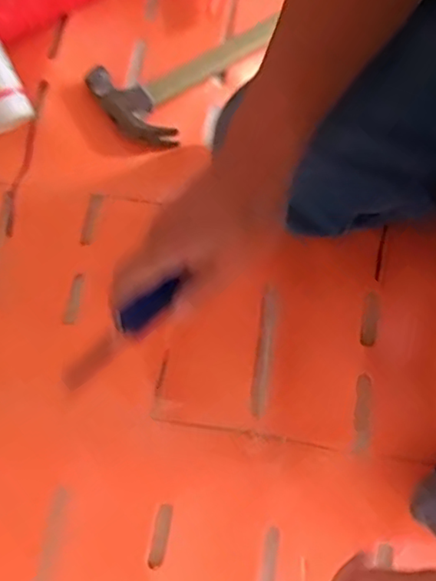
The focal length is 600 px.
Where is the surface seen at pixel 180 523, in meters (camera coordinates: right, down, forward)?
(-0.034, 0.213, 0.542)

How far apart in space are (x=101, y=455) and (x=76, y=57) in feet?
1.582

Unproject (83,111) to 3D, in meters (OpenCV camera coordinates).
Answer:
(-0.168, -0.223, 0.748)

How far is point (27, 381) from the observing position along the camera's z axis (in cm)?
59.2

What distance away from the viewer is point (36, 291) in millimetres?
618

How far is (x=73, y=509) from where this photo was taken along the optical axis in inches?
21.74

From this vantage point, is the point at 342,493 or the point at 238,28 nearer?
the point at 342,493

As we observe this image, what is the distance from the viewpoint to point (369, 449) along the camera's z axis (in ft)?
1.863

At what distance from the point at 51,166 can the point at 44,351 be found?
0.228 meters

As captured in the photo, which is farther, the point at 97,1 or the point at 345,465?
the point at 97,1

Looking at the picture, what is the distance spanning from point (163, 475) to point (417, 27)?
0.430 m

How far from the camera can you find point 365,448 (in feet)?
1.864

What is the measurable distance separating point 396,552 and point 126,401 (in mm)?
279

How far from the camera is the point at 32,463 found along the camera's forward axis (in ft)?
1.870

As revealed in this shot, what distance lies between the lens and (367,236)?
62.1 centimetres

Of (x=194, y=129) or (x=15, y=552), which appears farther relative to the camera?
(x=194, y=129)

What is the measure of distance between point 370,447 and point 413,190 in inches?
9.50

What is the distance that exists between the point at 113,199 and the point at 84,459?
0.270m

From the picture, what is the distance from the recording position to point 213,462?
56.4 cm

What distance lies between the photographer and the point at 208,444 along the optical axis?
0.569 meters

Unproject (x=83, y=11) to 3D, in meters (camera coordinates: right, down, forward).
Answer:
(-0.163, -0.336, 0.728)
